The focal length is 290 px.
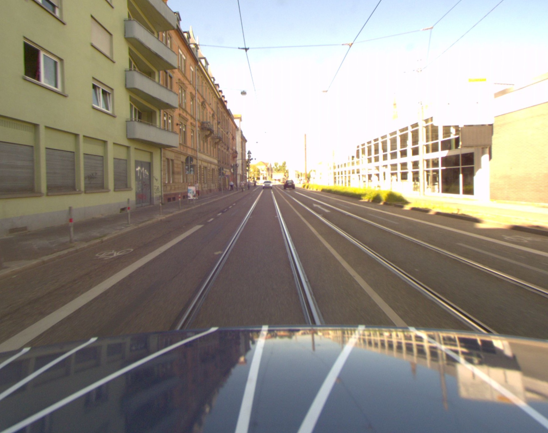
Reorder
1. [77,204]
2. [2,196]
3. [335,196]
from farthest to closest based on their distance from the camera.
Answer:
1. [335,196]
2. [77,204]
3. [2,196]

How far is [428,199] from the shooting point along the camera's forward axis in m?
20.3

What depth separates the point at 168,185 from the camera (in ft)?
69.9

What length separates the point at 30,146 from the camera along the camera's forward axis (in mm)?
8971

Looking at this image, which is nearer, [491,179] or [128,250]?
[128,250]

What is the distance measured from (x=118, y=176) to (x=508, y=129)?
66.6 feet

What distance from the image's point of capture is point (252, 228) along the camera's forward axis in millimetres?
10220

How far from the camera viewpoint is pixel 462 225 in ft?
33.1

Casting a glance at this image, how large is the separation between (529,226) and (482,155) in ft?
29.1

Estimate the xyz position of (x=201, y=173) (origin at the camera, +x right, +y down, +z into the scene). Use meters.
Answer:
(-8.49, -4.98, 32.22)

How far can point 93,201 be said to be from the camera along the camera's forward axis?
12194 mm

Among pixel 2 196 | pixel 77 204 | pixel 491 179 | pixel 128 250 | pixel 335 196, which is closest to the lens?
pixel 128 250

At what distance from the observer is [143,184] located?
57.5 feet

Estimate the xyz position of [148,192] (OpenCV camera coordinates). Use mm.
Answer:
(-8212, -1569, 18147)

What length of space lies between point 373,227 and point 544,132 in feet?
32.9

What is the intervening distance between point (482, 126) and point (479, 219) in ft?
27.3

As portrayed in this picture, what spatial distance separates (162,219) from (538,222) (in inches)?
555

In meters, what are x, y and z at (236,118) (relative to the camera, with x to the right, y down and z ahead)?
(-9.73, -24.38, 68.71)

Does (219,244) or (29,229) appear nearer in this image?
(219,244)

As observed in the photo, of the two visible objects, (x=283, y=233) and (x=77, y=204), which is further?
(x=77, y=204)

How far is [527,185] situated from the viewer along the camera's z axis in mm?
14000

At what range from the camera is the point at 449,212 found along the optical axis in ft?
43.5

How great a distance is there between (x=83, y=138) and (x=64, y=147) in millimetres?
1052
